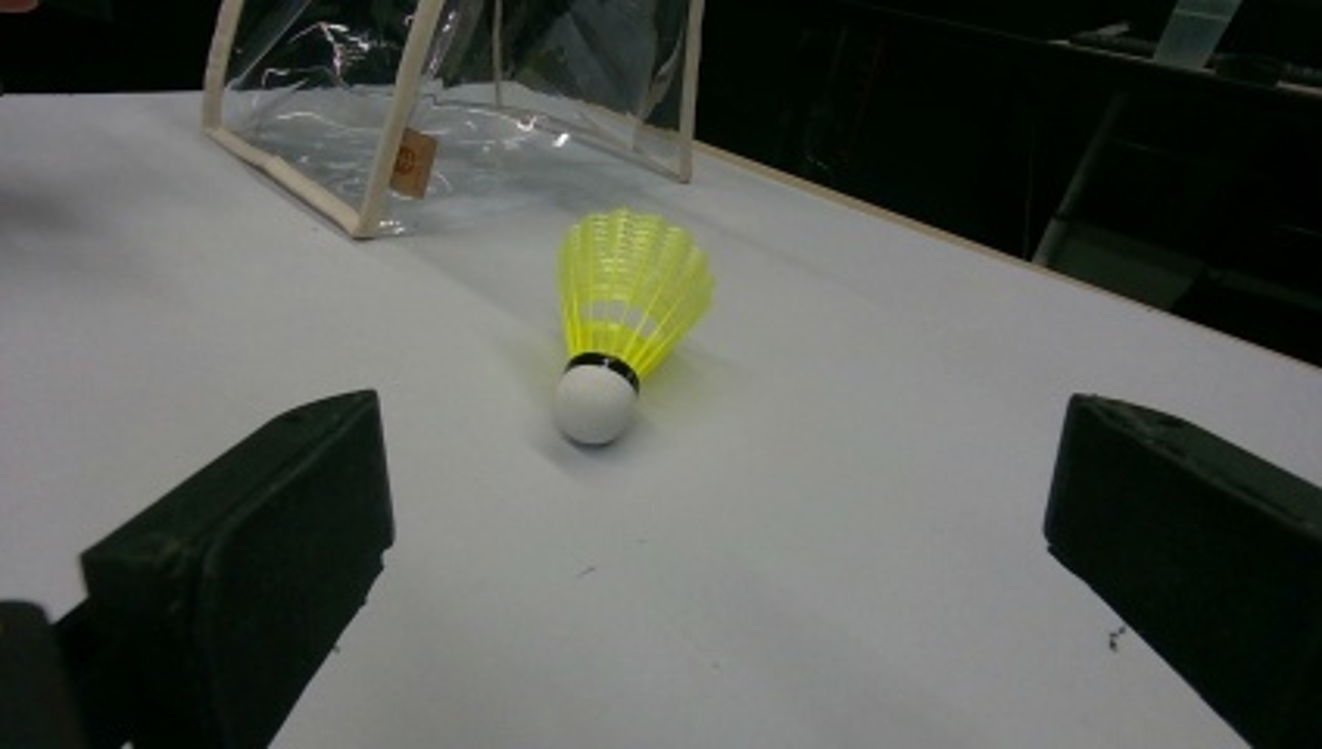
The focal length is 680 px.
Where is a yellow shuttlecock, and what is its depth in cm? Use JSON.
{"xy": [634, 276], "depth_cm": 23.9}
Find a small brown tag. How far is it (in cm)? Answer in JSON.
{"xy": [416, 157], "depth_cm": 33.4}
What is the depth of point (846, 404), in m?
0.273
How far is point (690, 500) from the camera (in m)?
0.213
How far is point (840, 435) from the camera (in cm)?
25.3
